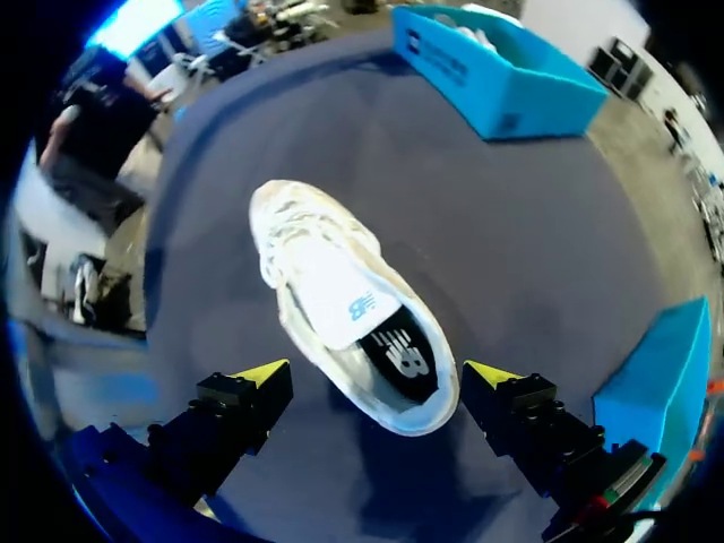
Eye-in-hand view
> I want to know how far point (220,146) is from the camera.
The z-distance from the camera to point (220,146) is 0.336 m.
> Estimate the distance that separates point (220,146) and the sneaker located at (339,296).
Point (220,146) and the sneaker located at (339,296) sit about 0.424 m from each other.
> What's the camera's distance to the sneaker located at (339,296)?
As far as I can tell, the sneaker located at (339,296) is 0.167 m from the camera.
> Between point (304,292) and point (344,407), what's the distance?
The straight-line distance between point (304,292) and point (344,407) is 0.141 m.
> please estimate depth for point (344,407)
From the viewpoint of this photo, point (344,407) is 0.227 m away.
> Depth-wise, point (214,141) or point (482,341): which comes first?
Of point (214,141) and point (482,341), the one in front from the camera's view is point (482,341).
> what is distance of point (304,292) to the camera
In camera coordinates, point (304,292) has a depth of 0.171 m.
